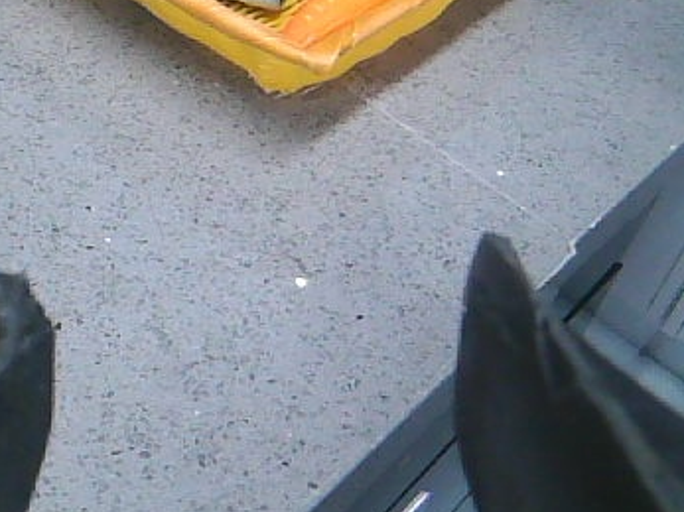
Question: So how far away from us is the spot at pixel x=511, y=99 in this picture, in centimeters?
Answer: approximately 49.0 centimeters

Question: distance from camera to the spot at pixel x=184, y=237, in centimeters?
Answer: approximately 39.8 centimeters

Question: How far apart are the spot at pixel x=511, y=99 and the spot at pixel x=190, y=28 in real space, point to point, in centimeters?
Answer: approximately 16.8 centimeters

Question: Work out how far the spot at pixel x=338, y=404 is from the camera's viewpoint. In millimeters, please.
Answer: approximately 360 millimeters

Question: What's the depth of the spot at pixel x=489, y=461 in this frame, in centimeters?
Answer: approximately 11.2 centimeters

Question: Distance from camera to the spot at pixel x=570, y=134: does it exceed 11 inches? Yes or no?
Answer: yes

